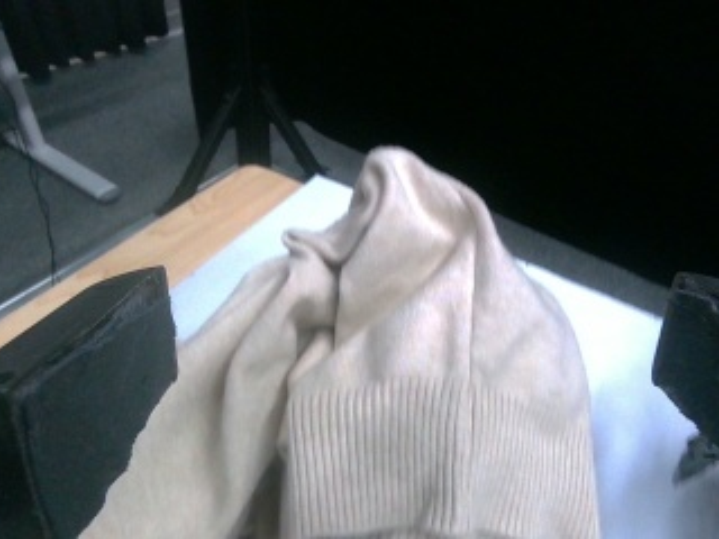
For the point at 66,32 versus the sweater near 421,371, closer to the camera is the sweater near 421,371.
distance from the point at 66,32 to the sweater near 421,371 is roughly two thousand one hundred ten millimetres
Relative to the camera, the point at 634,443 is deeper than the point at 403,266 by one hundred millimetres.
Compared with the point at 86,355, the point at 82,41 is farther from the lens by one thousand seven hundred seventy-nine millimetres.
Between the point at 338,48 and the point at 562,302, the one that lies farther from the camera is the point at 338,48.
